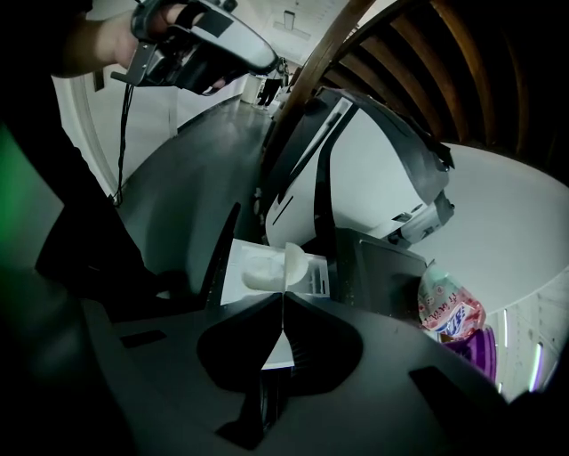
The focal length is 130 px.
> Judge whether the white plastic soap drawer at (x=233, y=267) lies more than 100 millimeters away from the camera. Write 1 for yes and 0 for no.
1
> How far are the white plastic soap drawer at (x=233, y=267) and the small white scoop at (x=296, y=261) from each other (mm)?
about 86 millimeters
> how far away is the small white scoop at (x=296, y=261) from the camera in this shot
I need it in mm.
about 131 millimeters
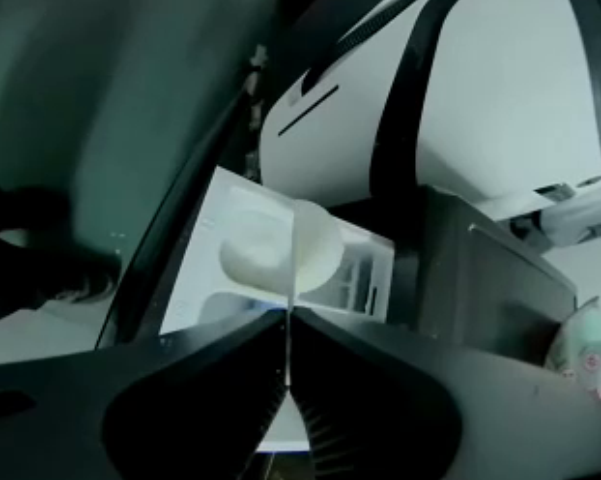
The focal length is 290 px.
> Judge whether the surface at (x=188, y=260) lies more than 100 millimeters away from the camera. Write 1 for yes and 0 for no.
1
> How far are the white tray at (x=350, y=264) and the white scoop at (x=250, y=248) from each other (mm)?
about 116 millimeters
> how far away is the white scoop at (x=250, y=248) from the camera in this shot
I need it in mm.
about 196 millimeters
